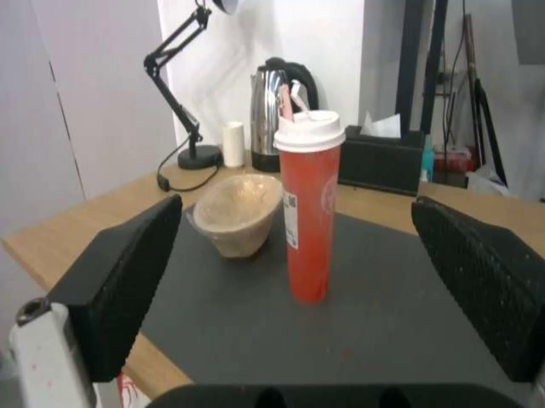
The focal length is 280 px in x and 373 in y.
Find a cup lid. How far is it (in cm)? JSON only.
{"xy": [318, 132], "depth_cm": 31.4}
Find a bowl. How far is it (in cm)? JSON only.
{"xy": [235, 210], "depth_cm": 56.7}
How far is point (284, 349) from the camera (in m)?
0.338
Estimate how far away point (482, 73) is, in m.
2.233
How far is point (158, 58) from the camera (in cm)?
87.7
